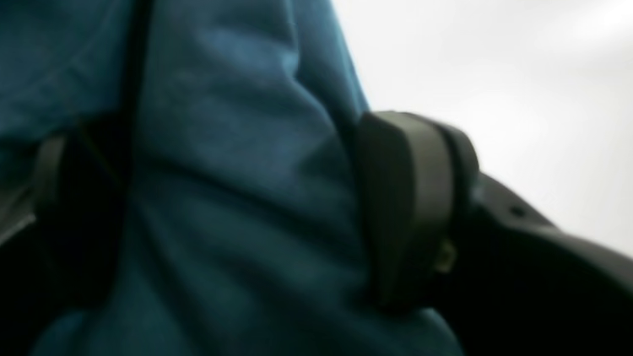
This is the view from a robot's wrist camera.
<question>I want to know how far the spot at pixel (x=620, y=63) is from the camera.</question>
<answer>Approx. 14.6 centimetres.</answer>
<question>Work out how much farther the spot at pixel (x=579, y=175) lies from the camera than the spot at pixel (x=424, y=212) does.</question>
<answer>Approx. 6.6 centimetres.</answer>
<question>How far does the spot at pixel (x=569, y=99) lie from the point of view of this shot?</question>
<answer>Approx. 14.3 centimetres.</answer>
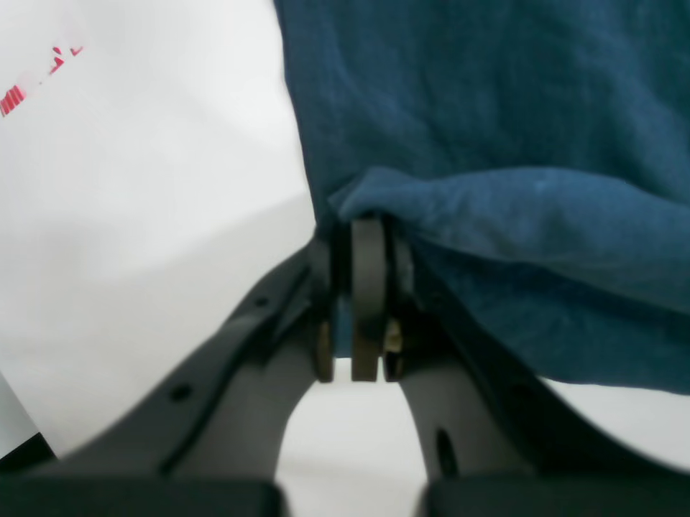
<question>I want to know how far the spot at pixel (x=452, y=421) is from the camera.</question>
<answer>Approx. 7.4 centimetres.</answer>
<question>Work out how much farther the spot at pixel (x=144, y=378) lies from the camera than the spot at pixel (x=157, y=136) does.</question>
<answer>Approx. 5.7 centimetres.</answer>
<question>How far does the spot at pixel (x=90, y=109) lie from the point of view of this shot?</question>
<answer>Approx. 19.7 centimetres.</answer>
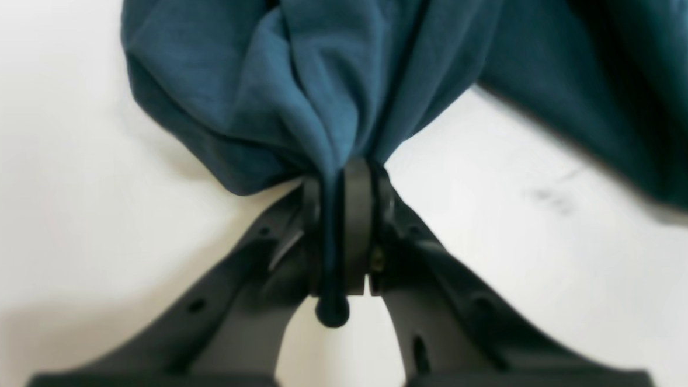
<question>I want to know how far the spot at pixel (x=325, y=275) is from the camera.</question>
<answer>Approx. 9.6 centimetres.</answer>
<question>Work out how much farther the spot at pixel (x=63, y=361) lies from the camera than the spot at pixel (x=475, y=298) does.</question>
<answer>Approx. 7.7 centimetres.</answer>
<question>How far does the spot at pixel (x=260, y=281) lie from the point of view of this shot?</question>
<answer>Approx. 7.1 centimetres.</answer>
